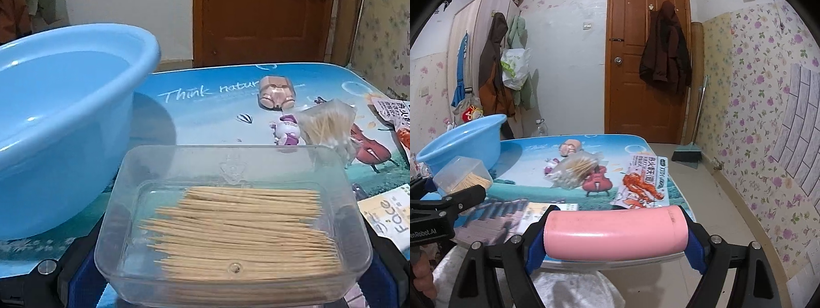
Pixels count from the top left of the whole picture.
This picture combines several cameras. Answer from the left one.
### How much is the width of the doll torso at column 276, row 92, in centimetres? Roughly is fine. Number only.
4

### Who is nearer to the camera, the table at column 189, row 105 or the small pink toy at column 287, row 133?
small pink toy

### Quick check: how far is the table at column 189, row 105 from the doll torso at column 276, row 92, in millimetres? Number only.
99

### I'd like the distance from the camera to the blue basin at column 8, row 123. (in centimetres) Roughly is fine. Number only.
23

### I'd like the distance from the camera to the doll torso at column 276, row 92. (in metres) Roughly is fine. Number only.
0.30

